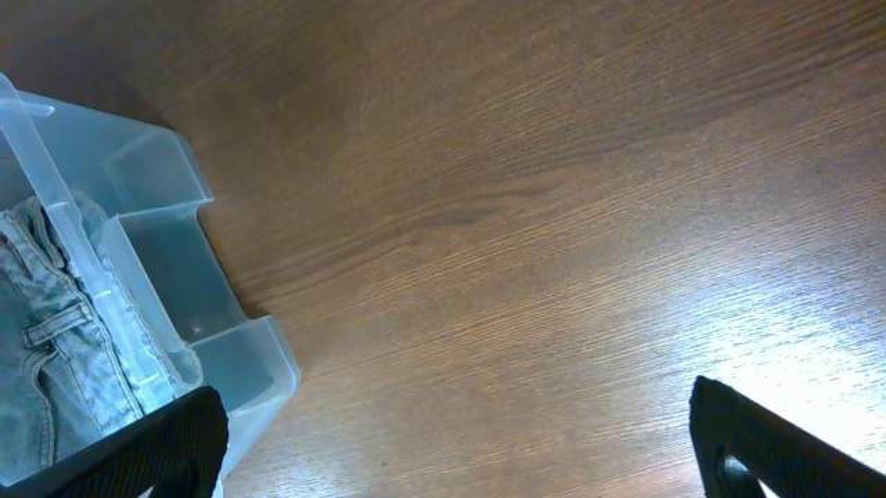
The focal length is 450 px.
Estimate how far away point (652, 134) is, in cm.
29.1
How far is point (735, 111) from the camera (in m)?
0.280
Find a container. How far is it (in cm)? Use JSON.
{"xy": [87, 151], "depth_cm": 32.5}
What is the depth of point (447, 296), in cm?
33.7
